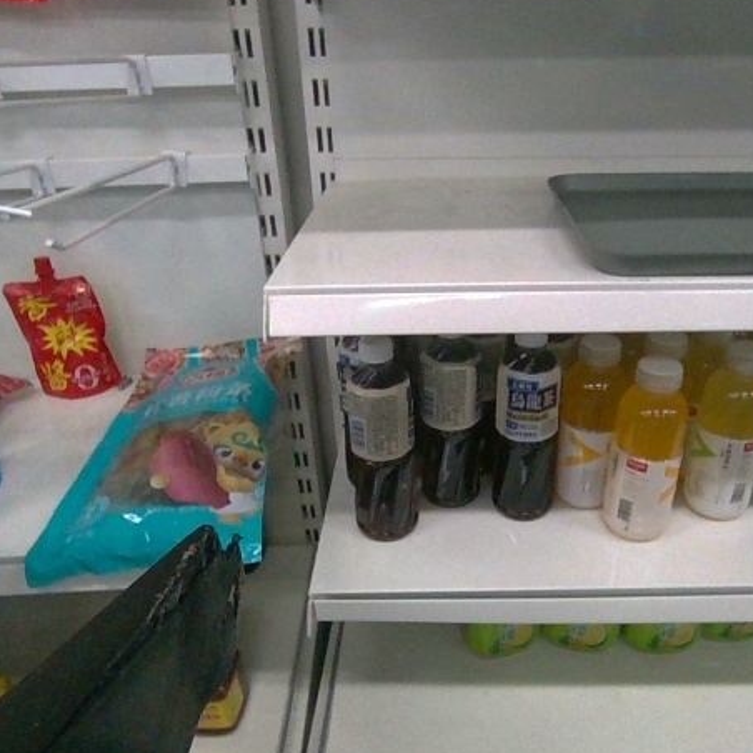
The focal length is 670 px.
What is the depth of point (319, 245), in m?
0.578
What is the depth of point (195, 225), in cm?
81.5
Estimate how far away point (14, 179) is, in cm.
76.3
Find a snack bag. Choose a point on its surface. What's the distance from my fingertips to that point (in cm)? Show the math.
Where the fingertips would meet: at (492, 538), depth ≈ 10.0 cm
Snack bag: at (60, 317), depth ≈ 80.7 cm
Forward = object depth − fingertip depth = 80.7 − 10.0 = 70.7 cm
Right of the fingertips ≈ -45.7 cm
Down from the fingertips ≈ -10.6 cm
Total distance = √(forward² + right² + down²) = √(70.7² + (-45.7)² + (-10.6)²) = 84.8 cm
